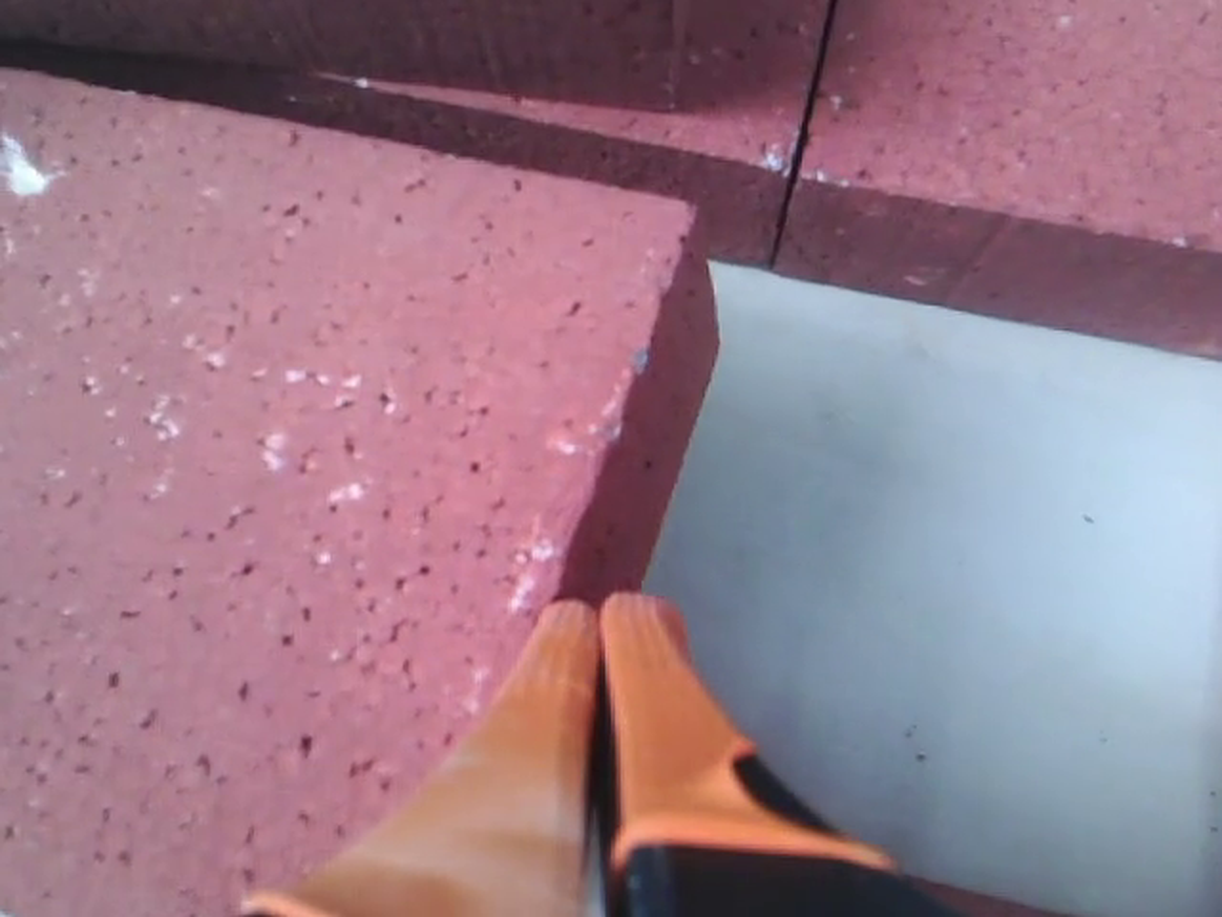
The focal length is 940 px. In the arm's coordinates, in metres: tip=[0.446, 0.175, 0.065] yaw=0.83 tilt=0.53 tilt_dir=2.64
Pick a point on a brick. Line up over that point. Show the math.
Brick: pixel (249, 377)
Spot straight below the gripper: (650, 625)
Offset right in the picture ≈ -0.053 m
Offset up in the picture ≈ 0.038 m
Picture right, in the arm's axes = (cos(yaw), sin(yaw)) = (cos(0.83), sin(0.83)) = (0.675, 0.738)
Picture up, in the arm's axes = (-sin(yaw), cos(yaw)) = (-0.738, 0.675)
Move = offset right × picture right + offset up × picture up = -0.053 × (0.675, 0.738) + 0.038 × (-0.738, 0.675) = (-0.064, -0.013) m
Target = tip + move = (0.446, 0.175) + (-0.064, -0.013) = (0.382, 0.162) m
Length of the move = √((-0.064)² + (-0.013)²) = 0.065 m
Already lined up (within 0.02 m)? 0.065 ≥ 0.02, so no
